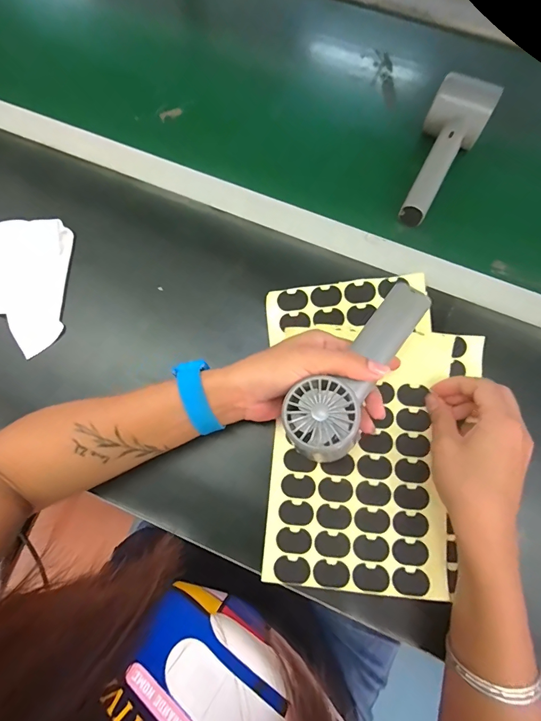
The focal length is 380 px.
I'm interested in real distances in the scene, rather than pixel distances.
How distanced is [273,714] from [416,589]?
15.3 centimetres

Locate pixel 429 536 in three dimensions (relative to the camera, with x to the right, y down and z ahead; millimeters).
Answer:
(133, 147, 321)

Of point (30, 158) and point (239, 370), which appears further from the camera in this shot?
point (30, 158)

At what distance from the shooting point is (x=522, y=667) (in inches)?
10.17

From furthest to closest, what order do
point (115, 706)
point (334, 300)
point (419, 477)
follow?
point (334, 300) → point (419, 477) → point (115, 706)

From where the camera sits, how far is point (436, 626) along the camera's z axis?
31.8 cm

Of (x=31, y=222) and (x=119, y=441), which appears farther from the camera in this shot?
(x=31, y=222)

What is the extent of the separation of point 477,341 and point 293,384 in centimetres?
19.2

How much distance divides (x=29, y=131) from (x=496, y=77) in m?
0.58

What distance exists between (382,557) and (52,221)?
1.455ft

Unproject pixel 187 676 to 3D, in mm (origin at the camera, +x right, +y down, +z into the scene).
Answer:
(-45, 170, 207)

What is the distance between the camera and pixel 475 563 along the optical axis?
0.26m

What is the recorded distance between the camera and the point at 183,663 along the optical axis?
8.35 inches

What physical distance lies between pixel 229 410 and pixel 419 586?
210 mm

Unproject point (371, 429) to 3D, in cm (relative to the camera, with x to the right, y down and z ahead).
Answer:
(8.0, 5.5, 30.3)

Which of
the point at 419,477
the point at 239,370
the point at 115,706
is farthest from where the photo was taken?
the point at 419,477

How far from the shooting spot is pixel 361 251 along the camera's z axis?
389 millimetres

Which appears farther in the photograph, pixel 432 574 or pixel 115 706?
pixel 432 574

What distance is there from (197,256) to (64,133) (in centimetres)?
21.3

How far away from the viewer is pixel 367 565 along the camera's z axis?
0.32 m

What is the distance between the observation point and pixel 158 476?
35.8 cm

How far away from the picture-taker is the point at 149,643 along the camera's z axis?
0.693 feet

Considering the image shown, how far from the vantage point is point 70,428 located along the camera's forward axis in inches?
11.56
